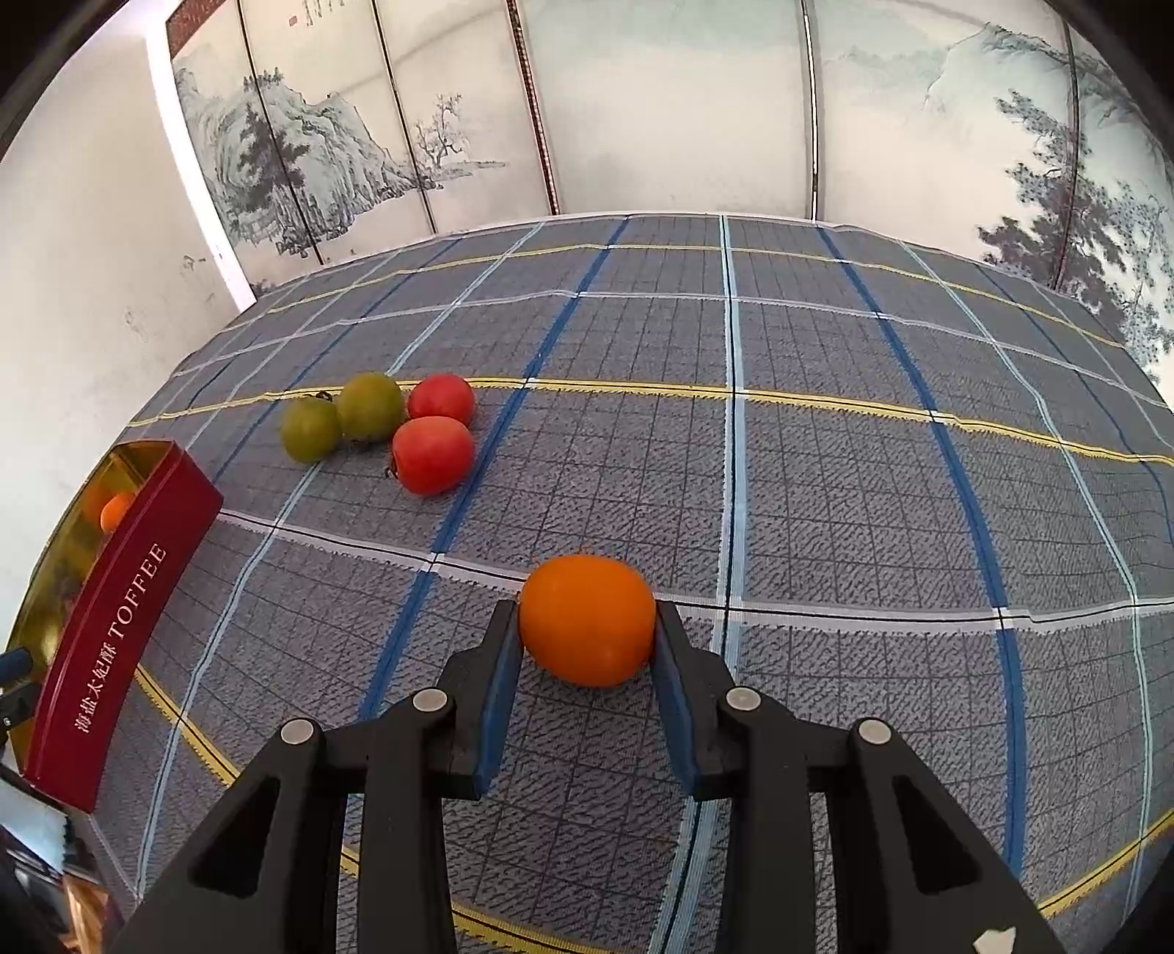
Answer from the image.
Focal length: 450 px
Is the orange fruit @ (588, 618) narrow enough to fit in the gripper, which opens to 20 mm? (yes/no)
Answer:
no
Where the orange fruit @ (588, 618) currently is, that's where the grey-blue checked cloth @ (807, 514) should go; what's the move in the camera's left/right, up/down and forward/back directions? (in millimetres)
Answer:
79 mm to the left, 22 mm down and 45 mm back
